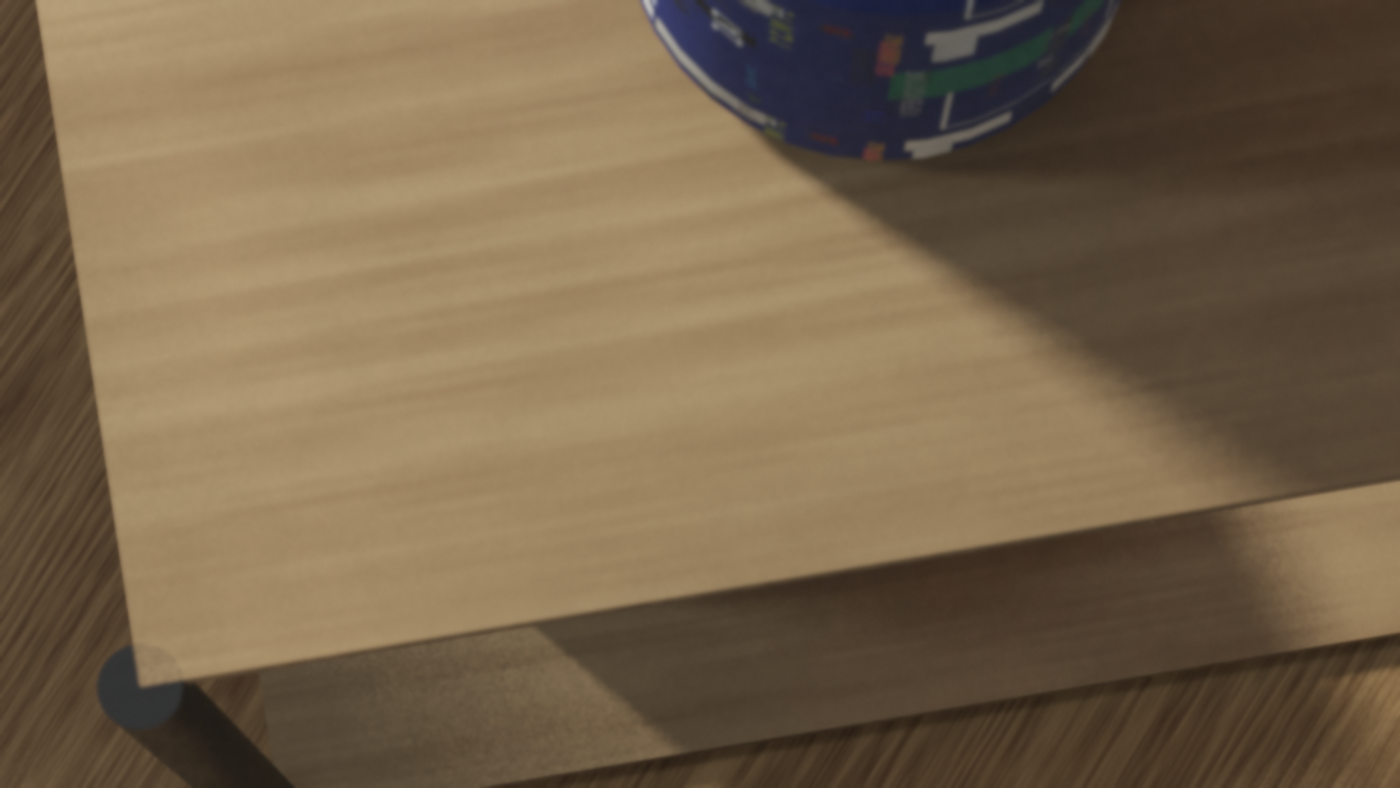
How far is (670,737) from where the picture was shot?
0.883 metres

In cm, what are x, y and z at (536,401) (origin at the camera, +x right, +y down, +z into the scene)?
(-2.2, 0.1, 66.3)

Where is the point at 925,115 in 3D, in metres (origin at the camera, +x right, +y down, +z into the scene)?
(0.029, -0.036, 0.637)

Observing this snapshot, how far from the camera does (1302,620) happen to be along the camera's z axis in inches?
34.88

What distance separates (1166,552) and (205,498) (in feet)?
0.892

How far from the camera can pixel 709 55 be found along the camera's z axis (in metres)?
0.640

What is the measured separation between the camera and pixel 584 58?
0.671m

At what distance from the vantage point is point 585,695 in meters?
0.884

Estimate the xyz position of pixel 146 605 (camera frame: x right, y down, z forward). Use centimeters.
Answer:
(-7.3, 2.8, 65.9)

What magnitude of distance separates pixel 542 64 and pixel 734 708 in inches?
9.33

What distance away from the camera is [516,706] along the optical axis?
34.78 inches

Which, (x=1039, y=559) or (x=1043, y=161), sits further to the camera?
(x=1039, y=559)

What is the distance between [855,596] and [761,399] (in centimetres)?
22.7

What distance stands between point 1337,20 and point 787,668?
245 mm

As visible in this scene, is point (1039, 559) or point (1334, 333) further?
point (1039, 559)

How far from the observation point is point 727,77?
0.644 m

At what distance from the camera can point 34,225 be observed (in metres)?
0.903

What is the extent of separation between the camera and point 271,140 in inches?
26.33

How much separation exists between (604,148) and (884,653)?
0.771 ft

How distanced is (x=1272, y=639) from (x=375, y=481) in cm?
26.9
